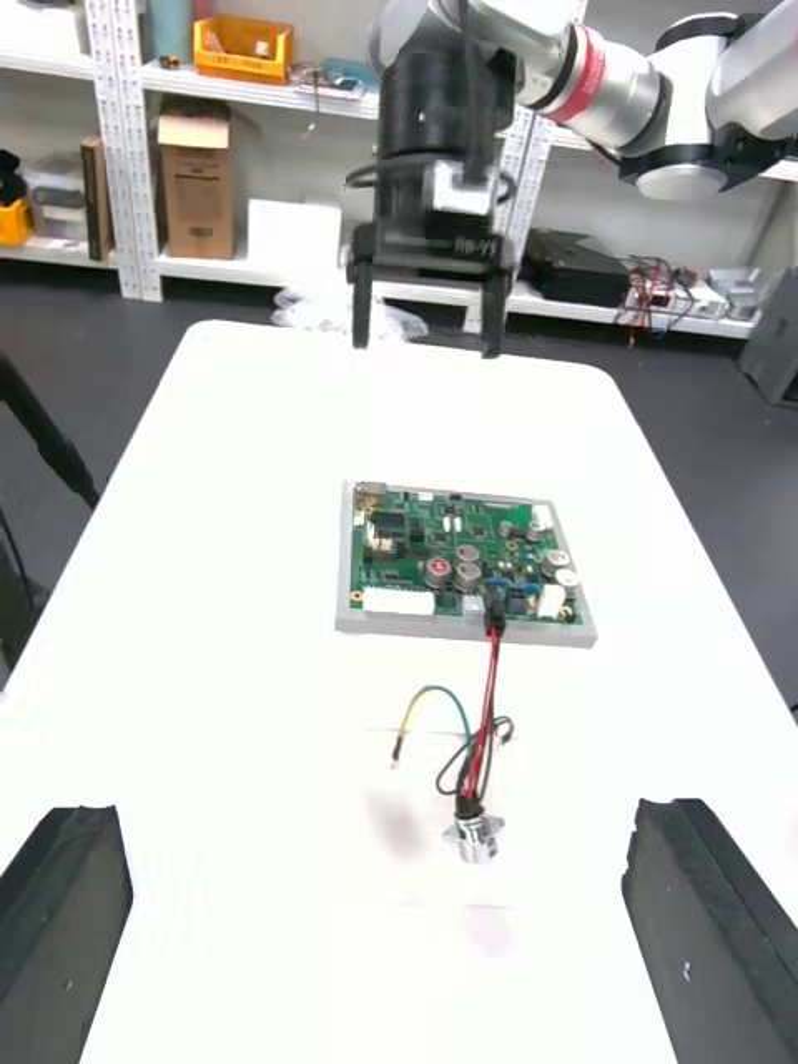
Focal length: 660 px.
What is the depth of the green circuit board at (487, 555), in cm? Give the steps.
Real size ≈ 18.2 cm
Edge pixels: (350, 545), (571, 562)
Size in the image = sqrt((571 - 350)^2 + (562 - 545)^2) = 222 px
Depth = focal length * real size / size in the image = 660 * 18.2 / 222 = 54.1 cm
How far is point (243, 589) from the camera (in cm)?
68.3
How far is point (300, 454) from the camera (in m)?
0.873
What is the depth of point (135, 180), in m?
2.313
